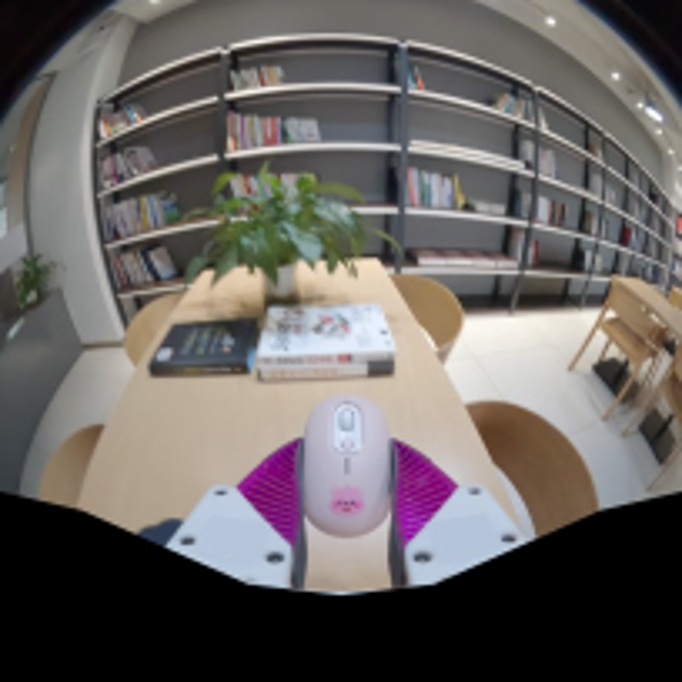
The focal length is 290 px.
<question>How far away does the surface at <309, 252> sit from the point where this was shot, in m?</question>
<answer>0.551</answer>
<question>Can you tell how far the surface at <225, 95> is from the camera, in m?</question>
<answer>1.169</answer>
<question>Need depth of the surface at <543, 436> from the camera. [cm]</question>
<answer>44.9</answer>
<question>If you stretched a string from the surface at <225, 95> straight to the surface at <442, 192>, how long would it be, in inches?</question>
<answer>63.7</answer>
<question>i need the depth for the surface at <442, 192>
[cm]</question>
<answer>179.4</answer>
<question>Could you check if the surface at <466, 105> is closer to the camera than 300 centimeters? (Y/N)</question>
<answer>Y</answer>
